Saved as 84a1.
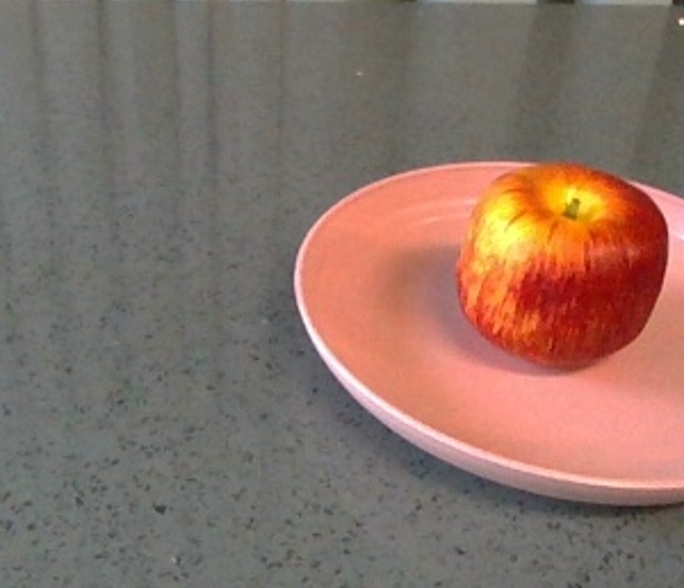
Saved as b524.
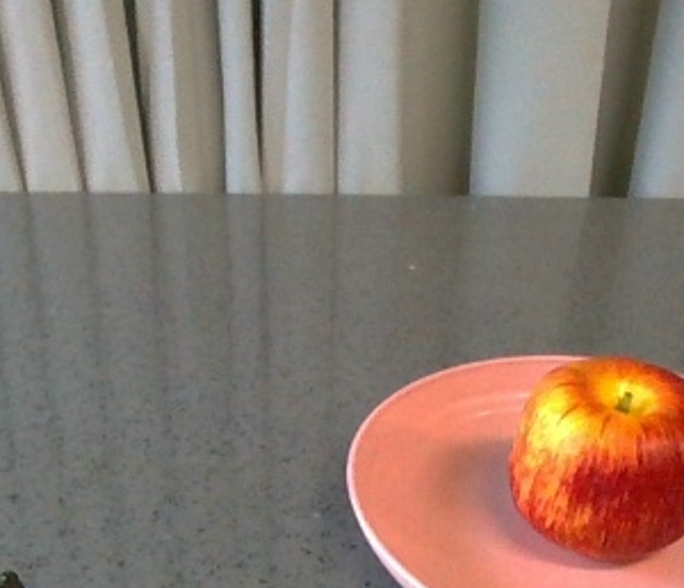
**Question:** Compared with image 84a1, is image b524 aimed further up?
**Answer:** Yes.

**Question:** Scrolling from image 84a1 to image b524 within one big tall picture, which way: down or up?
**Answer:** Up.

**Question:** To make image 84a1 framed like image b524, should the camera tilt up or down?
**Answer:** Up.

